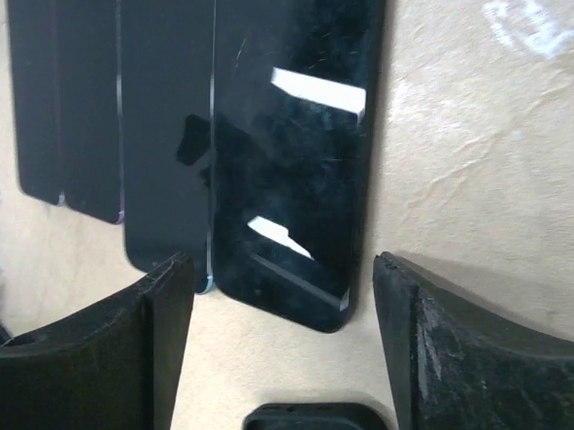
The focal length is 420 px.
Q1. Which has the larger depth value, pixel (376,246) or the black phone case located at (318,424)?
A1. the black phone case located at (318,424)

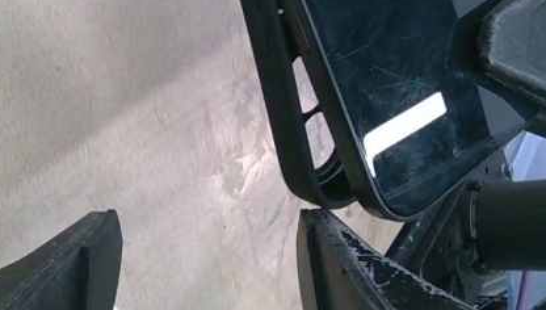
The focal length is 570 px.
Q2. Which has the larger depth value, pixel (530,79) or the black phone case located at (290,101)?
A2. pixel (530,79)

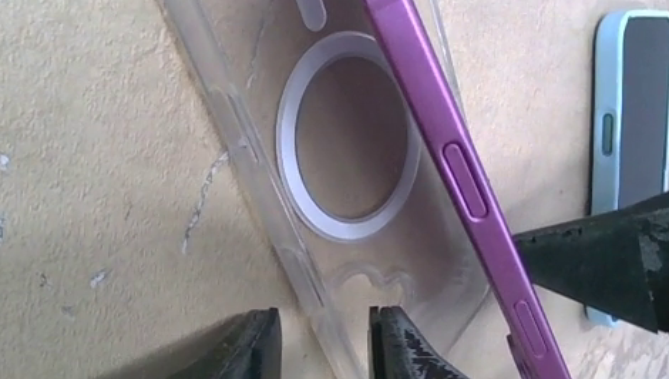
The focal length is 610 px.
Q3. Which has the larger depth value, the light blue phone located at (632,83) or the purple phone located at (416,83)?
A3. the light blue phone

